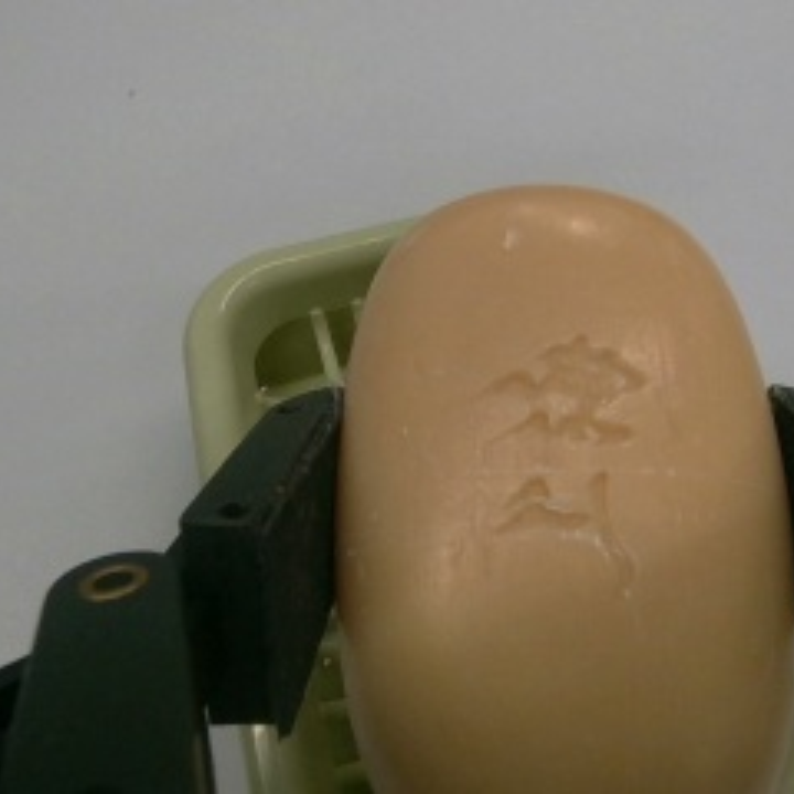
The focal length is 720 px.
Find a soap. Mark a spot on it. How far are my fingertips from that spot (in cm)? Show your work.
Where the fingertips would meet: at (541, 445), depth ≈ 11.4 cm
Soap: at (570, 577), depth ≈ 7.2 cm
Forward = object depth − fingertip depth = 7.2 − 11.4 = -4.2 cm
Right of the fingertips ≈ -0.1 cm
Down from the fingertips ≈ 1.0 cm
Straight-line distance = √(forward² + right² + down²) = √((-4.2)² + (-0.1)² + 1.0²) = 4.3 cm
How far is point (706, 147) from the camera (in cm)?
20.5
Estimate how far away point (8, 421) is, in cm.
16.0
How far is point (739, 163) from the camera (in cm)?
20.2
